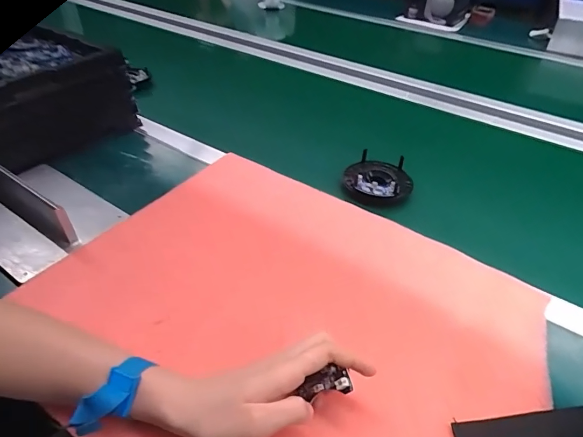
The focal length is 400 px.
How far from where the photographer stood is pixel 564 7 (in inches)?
43.20

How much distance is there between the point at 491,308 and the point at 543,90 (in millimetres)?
1069

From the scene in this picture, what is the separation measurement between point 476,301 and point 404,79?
66.5cm

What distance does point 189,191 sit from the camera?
54.4 centimetres

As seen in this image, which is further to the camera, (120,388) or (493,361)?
(493,361)

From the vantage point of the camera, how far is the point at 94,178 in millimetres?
569

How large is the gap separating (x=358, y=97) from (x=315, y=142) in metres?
0.19

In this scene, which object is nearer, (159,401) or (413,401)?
(159,401)

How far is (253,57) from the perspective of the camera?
1.01m

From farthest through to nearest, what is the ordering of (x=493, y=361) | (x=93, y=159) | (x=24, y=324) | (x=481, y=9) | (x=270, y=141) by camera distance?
(x=481, y=9), (x=270, y=141), (x=93, y=159), (x=493, y=361), (x=24, y=324)

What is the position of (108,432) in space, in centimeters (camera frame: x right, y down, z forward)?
(-14.2, 16.7, 31.2)

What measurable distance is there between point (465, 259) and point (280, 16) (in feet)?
3.83

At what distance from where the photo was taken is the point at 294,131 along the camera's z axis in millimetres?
1075

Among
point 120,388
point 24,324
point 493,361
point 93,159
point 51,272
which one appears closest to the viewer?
point 120,388

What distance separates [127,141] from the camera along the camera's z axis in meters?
0.65

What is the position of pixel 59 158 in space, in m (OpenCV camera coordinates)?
(-0.346, -0.090, 0.600)

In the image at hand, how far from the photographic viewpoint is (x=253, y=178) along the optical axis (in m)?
0.57

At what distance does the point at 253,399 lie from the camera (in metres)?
0.28

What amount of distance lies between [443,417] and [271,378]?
15.8cm

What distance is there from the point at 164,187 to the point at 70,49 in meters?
0.29

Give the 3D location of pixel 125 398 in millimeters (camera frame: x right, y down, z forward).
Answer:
(-121, 131, 291)

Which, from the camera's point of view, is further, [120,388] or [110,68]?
[110,68]

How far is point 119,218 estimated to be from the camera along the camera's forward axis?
0.51m
